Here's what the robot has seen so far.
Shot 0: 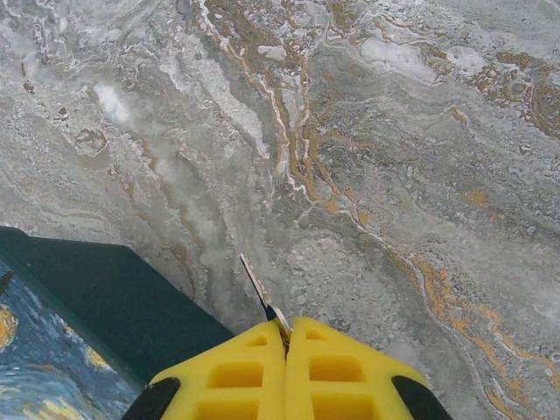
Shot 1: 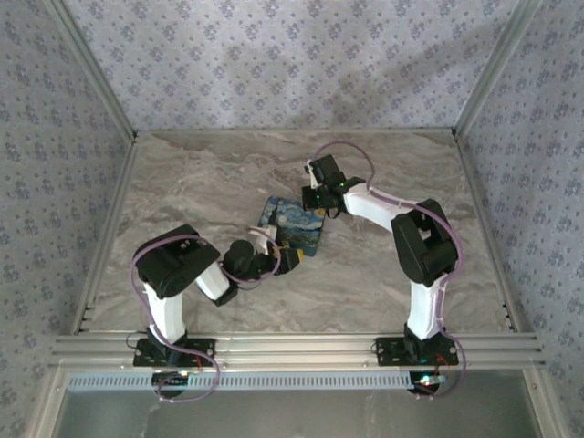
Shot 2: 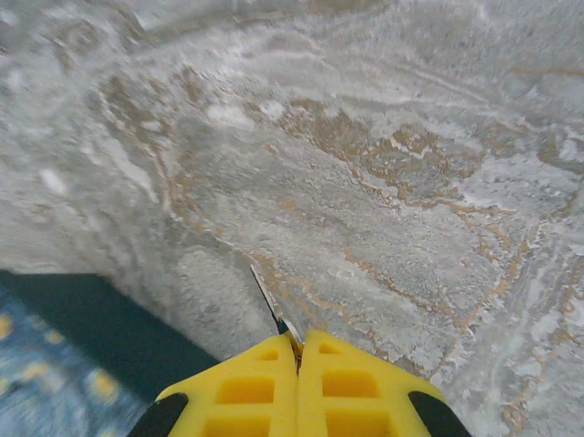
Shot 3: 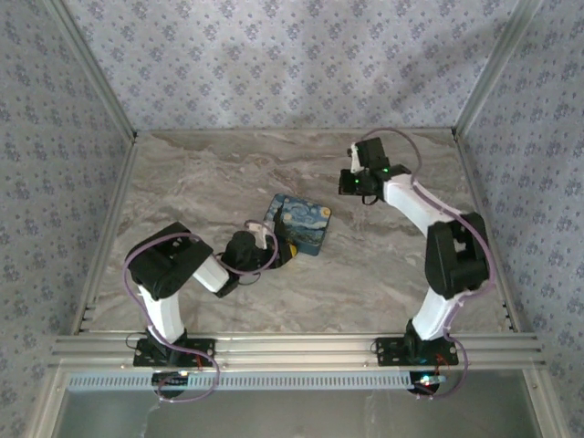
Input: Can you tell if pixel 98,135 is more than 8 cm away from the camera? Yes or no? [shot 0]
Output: Yes
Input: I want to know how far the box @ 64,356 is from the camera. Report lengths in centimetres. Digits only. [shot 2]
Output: 15.9
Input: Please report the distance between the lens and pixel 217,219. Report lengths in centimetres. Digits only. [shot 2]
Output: 23.3
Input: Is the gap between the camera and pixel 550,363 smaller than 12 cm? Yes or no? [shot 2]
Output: No
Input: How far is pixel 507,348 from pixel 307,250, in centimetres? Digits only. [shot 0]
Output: 8.9
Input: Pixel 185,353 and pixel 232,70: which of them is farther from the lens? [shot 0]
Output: pixel 232,70
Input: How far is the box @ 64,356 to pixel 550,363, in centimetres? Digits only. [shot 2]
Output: 22.8
